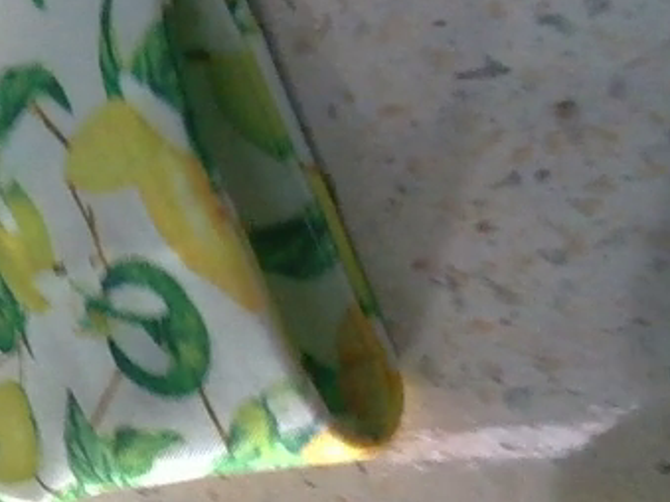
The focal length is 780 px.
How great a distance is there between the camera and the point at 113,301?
0.327 ft

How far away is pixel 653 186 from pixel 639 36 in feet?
0.05

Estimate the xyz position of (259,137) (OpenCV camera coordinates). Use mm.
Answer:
(-9, -13, 92)

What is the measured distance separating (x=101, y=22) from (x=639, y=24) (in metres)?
0.06

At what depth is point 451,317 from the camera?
9.3 cm

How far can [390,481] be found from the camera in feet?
0.35

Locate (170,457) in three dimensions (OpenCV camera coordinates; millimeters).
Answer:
(-22, 27, 99)

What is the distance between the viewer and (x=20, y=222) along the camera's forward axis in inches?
4.27

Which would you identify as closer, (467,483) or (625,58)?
(625,58)

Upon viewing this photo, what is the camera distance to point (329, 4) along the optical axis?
0.09 m

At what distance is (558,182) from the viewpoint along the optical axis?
8.2cm

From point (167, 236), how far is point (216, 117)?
1.5cm

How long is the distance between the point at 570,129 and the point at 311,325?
3.7cm

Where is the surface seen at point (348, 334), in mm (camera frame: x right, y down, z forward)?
(2, 10, 95)

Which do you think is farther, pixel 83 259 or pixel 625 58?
pixel 83 259

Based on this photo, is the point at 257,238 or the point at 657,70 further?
the point at 257,238

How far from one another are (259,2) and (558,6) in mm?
33

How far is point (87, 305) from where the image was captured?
103mm

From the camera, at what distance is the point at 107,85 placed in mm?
91

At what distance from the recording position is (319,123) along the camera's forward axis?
0.09 metres
